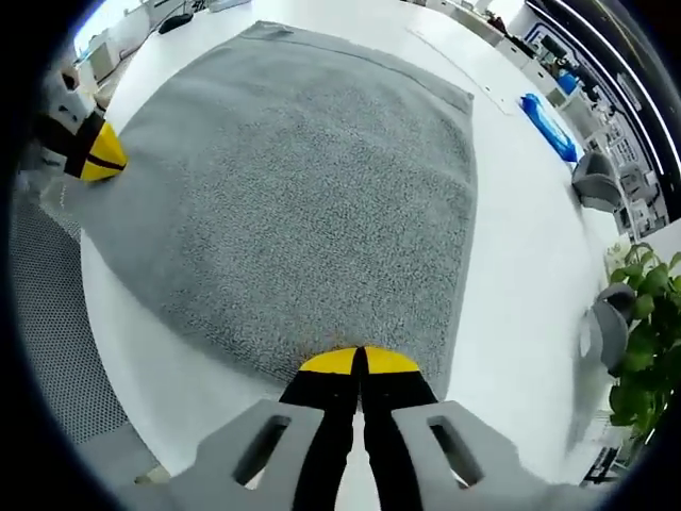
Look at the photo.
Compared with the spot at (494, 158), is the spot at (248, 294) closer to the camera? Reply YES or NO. YES.
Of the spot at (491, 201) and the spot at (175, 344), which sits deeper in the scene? The spot at (491, 201).
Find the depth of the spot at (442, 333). 0.128 metres.
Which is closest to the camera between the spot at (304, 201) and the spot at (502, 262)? The spot at (304, 201).
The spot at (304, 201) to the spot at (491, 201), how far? 0.164 metres.
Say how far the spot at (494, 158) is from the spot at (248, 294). 0.264 metres.
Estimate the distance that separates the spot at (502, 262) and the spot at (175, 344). 0.251 metres.
